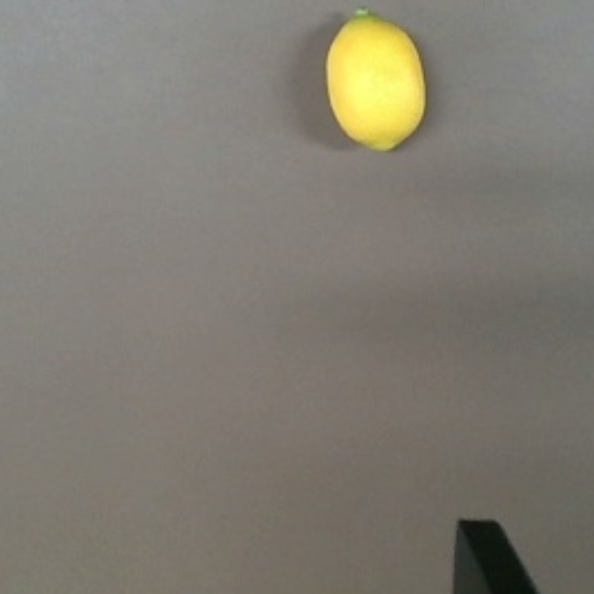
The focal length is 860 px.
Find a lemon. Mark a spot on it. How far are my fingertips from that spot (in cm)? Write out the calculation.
Where the fingertips would meet: at (203, 562), depth ~ 16.4 cm
Lemon: at (371, 67), depth ~ 54.1 cm
Ahead = object depth - fingertip depth = 54.1 - 16.4 = 37.7 cm
Right of the fingertips ~ 8.2 cm
Down from the fingertips ~ -16.9 cm
Distance = sqrt(ahead**2 + right**2 + down**2) = sqrt(37.7**2 + 8.2**2 + (-16.9)**2) = 42.1 cm
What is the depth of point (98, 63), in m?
0.597
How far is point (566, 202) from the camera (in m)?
0.618
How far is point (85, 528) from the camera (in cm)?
66.0
